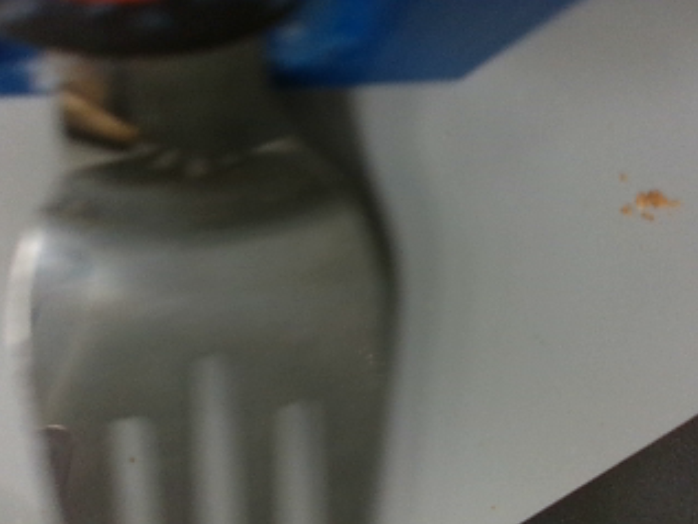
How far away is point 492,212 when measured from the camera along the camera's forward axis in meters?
0.085

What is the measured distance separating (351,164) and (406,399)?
3.7 centimetres

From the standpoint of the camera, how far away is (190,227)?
77 millimetres

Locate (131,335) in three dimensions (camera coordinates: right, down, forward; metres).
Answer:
(-0.026, 0.009, 0.081)

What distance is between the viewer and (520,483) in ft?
0.361

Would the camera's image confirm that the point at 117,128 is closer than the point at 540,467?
Yes

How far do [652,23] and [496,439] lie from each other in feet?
0.205

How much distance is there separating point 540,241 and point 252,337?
1.55 inches

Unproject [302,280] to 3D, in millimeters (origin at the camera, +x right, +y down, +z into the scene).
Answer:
(-6, 2, 81)

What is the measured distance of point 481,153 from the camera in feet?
0.266

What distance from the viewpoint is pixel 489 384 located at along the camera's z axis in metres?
0.099

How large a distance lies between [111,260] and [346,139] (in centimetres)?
3.0

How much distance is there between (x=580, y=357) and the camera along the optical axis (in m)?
0.099

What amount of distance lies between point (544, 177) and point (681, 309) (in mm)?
32

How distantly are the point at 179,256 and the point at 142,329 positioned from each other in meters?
0.010

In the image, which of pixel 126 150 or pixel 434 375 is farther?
pixel 434 375

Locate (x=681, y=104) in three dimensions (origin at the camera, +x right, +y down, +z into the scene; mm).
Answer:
(40, -19, 81)

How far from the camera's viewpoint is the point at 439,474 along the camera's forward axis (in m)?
0.107

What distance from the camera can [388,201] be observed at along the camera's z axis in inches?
3.25

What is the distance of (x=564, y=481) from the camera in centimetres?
11.1

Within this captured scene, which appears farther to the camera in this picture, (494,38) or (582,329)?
(582,329)
